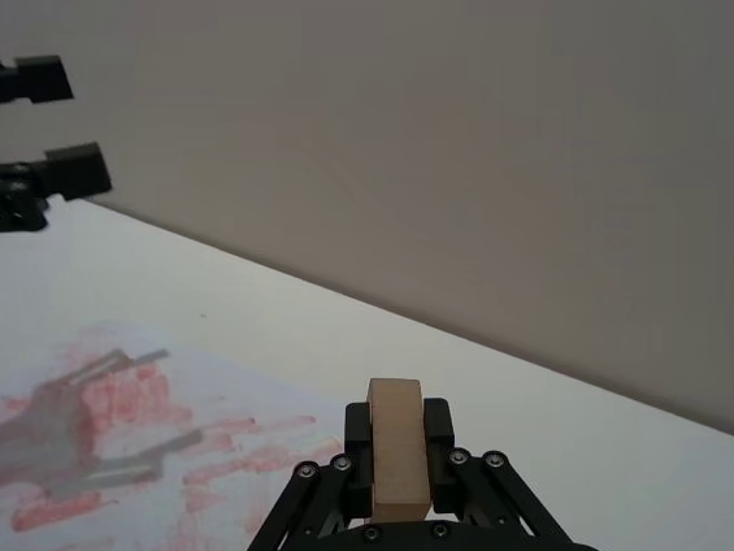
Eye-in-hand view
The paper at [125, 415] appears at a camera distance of 32.7 cm.
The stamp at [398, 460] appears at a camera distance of 15.0 cm.
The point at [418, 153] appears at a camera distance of 35.2 cm.
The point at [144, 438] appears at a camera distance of 31.2 cm.
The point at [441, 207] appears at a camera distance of 36.4 cm.
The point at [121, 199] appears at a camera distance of 54.4 cm.
